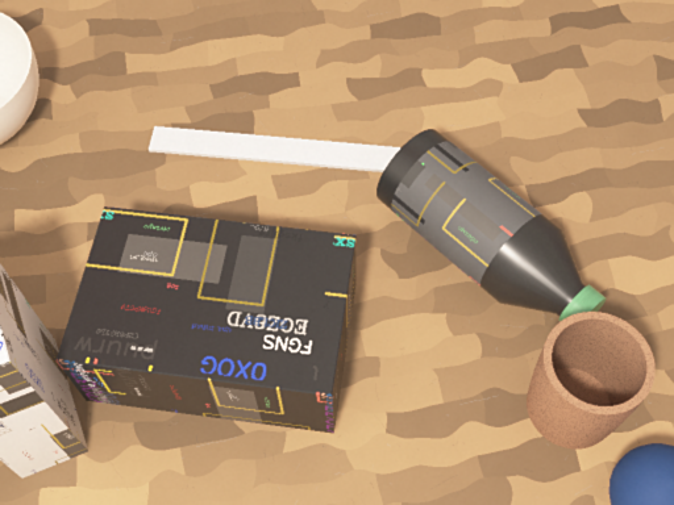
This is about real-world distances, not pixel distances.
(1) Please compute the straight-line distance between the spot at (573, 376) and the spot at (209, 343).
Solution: 23.5 cm
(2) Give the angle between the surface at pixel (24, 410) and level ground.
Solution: 90°
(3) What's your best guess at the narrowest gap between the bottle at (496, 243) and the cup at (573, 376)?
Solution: 0.8 cm
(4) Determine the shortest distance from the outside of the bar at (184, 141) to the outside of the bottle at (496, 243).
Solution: 0.7 cm
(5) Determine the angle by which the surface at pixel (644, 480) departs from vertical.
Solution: 56°
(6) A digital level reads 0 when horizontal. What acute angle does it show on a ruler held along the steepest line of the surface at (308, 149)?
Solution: 0°
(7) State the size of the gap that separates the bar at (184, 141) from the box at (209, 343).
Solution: 9.2 cm
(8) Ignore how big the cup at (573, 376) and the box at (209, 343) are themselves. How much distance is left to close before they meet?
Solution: 11.7 cm
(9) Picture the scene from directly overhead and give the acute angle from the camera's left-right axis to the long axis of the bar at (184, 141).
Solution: 7°
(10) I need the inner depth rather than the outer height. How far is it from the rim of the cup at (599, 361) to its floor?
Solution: 7.0 cm
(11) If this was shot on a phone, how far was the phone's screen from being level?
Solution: 29°
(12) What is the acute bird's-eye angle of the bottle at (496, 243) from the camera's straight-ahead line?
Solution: 42°
